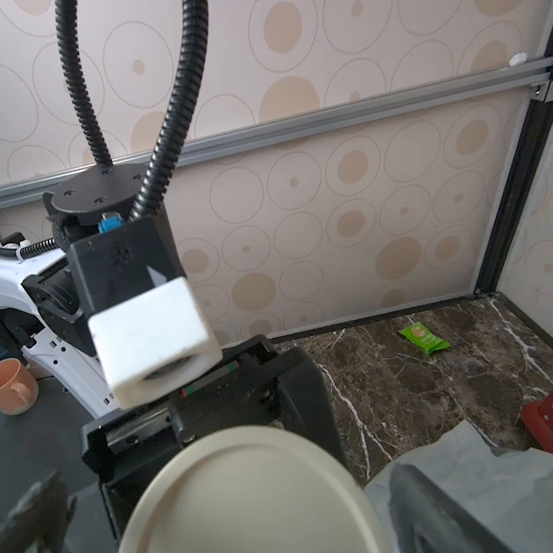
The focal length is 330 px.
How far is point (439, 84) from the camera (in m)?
0.548
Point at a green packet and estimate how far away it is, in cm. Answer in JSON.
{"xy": [417, 333], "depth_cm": 70.8}
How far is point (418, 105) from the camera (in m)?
0.557
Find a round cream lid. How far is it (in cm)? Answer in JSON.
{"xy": [254, 517], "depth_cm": 9.4}
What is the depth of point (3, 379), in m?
0.755
